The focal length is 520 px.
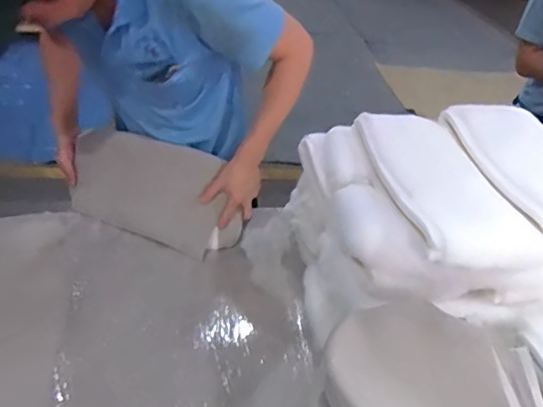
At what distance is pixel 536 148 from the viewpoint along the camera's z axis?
0.988 m

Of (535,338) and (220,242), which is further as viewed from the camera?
(220,242)

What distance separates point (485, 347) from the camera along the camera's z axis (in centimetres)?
73.5

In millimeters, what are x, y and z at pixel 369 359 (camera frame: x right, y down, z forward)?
(135, 217, 717)

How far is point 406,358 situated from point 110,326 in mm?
548

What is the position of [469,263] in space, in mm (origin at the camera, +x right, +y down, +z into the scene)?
(291, 88, 758)

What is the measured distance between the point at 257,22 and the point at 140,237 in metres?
0.549

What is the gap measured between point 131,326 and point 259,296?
0.256 meters

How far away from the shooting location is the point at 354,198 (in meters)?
0.901

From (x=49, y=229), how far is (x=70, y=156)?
0.175m

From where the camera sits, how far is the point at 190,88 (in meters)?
1.043

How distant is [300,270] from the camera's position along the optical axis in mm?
1105

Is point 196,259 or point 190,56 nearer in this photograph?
point 190,56

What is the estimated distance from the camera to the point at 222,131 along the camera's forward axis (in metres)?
1.166

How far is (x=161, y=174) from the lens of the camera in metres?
1.165

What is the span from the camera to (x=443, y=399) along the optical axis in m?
0.706

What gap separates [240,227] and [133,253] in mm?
242

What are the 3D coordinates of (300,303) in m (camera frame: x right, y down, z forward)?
(0.059, 0.203, 1.051)

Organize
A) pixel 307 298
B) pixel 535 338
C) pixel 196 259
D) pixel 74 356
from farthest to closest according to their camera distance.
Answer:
pixel 196 259
pixel 307 298
pixel 74 356
pixel 535 338

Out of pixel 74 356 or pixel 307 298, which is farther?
pixel 307 298

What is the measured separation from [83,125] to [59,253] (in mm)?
346

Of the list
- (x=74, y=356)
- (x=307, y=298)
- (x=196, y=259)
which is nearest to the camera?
(x=74, y=356)

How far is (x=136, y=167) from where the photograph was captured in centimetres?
117.3
